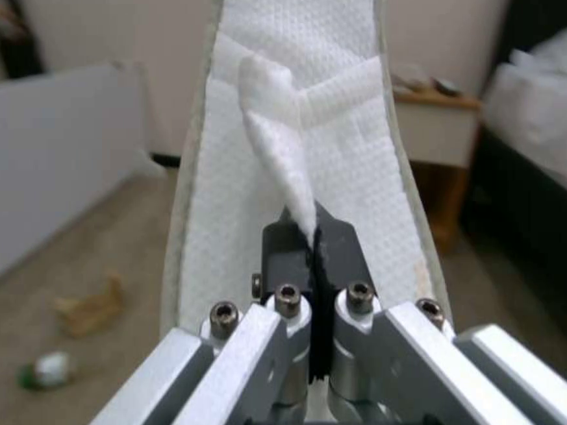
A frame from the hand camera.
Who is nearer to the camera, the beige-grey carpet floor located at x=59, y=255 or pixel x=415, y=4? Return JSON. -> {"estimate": "beige-grey carpet floor located at x=59, y=255"}
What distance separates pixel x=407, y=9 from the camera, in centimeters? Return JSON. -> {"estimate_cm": 126.7}
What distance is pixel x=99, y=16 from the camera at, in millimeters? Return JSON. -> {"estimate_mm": 1465}
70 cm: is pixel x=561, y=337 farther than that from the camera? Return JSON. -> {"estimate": true}
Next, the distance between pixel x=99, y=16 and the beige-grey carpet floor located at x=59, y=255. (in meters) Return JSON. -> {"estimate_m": 0.917}
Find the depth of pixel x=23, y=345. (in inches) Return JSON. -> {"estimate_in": 30.6}
